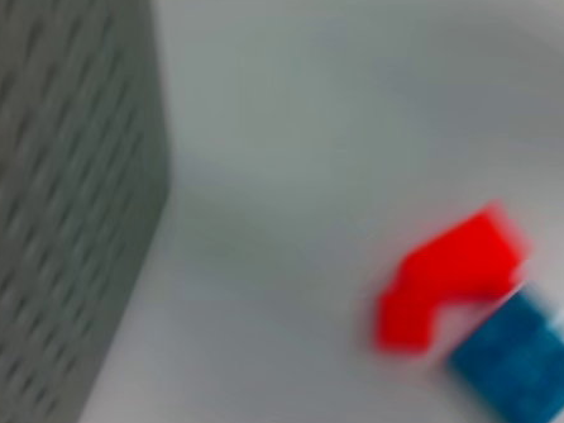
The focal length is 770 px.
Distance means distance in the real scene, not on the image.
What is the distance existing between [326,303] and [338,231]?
2.5 centimetres

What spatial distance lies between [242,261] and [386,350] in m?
0.052

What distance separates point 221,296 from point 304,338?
0.094 feet

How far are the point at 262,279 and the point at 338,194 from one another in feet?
0.129

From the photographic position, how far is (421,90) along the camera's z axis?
0.275 metres

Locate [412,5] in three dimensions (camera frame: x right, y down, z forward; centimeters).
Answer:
(4.9, -7.8, 29.3)

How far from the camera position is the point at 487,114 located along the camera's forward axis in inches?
10.68

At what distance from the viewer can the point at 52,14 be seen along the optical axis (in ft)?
0.431

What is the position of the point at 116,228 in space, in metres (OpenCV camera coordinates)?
(-0.042, 0.004, 0.196)

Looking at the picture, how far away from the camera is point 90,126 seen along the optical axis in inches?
6.34

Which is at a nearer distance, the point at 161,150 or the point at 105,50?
the point at 105,50

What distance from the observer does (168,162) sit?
0.786 ft

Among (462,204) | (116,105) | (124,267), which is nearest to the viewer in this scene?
(116,105)

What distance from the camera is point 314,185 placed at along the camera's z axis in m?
0.258

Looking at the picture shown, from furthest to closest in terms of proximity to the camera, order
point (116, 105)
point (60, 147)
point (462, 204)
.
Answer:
point (462, 204), point (116, 105), point (60, 147)

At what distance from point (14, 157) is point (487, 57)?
0.197 meters

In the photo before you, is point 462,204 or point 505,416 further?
point 462,204

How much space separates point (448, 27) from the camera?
0.288 m

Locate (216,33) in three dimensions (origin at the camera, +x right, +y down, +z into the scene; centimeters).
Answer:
(-2.4, -6.6, 28.6)

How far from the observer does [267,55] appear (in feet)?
0.926

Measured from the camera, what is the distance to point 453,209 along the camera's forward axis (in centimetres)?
25.5

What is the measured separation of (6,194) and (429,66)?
185mm
